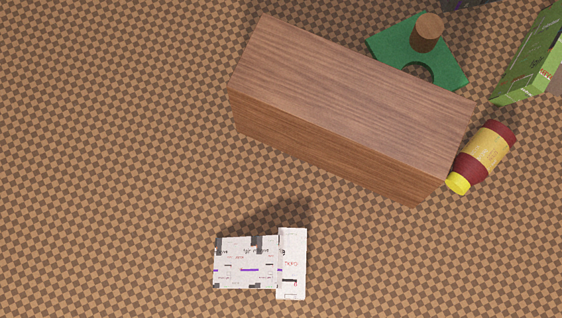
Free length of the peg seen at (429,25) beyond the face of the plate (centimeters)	5
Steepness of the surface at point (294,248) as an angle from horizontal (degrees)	0
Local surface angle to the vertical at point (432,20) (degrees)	90
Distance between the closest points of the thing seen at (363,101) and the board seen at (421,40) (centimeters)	2
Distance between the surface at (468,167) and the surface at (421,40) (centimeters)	17
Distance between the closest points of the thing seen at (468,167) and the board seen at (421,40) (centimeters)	6
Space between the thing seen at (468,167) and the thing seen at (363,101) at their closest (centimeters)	2
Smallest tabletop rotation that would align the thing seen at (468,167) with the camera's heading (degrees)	42
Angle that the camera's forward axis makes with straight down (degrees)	13
